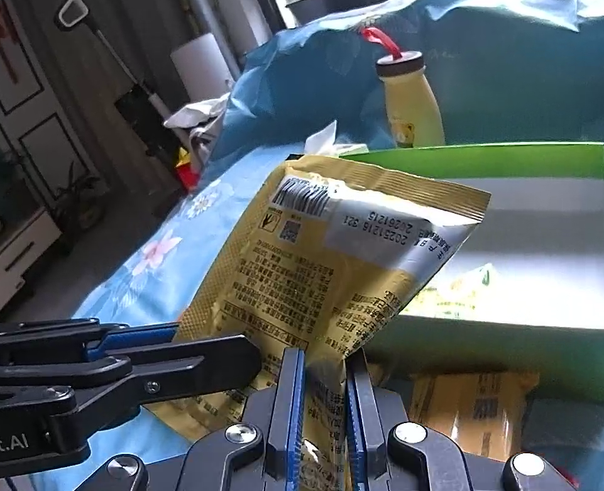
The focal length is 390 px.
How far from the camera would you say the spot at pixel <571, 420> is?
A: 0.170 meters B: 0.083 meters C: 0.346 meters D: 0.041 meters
A: 0.170 meters
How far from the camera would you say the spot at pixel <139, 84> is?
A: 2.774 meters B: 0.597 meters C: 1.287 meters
C: 1.287 meters
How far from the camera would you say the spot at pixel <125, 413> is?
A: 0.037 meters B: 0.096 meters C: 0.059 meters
B: 0.096 meters
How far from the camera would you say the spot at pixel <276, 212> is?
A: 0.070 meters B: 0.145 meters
B: 0.145 meters
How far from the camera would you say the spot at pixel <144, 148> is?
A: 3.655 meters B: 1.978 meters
B: 1.978 meters
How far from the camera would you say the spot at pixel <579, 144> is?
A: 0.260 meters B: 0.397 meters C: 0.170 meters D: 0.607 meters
A: 0.260 meters
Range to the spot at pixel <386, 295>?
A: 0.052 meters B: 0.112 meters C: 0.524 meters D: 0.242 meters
B: 0.112 meters
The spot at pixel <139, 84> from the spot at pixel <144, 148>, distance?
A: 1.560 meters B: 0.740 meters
B: 0.740 meters
